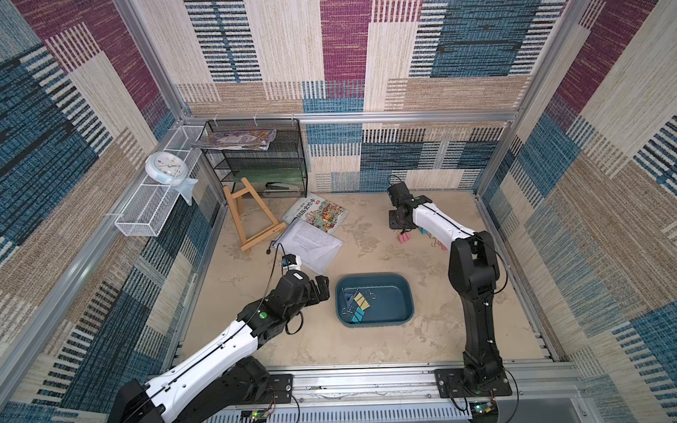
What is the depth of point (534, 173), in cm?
91.5
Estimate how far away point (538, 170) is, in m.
0.889
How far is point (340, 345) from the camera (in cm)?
82.7
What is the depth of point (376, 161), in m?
1.140
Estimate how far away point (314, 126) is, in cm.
100.8
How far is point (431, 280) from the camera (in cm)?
96.2
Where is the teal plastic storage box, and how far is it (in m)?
(396, 308), 0.893 m
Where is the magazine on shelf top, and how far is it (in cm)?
(254, 140), 88.3 cm
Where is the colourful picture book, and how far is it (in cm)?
(327, 215), 113.9 cm
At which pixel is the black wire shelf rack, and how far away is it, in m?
(277, 171), 1.112 m
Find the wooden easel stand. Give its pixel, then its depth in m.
(278, 227), 1.050 m
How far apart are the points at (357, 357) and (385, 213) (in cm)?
57.8
